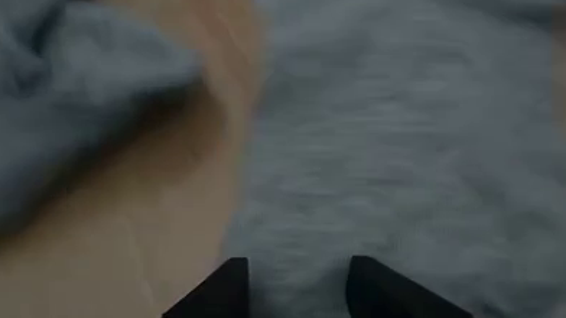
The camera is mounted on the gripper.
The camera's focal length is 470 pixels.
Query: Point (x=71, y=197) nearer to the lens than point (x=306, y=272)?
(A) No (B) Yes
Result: A
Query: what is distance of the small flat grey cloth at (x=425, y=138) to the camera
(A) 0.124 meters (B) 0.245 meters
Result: A
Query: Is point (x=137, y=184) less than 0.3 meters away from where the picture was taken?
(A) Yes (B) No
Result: A
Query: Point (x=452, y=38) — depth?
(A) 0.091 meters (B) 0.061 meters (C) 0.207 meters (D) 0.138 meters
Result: D
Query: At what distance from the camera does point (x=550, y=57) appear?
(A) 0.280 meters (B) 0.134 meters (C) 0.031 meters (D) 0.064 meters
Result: B
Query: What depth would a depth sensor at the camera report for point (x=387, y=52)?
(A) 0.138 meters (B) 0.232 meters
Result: A
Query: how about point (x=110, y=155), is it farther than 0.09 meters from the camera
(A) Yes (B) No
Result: A
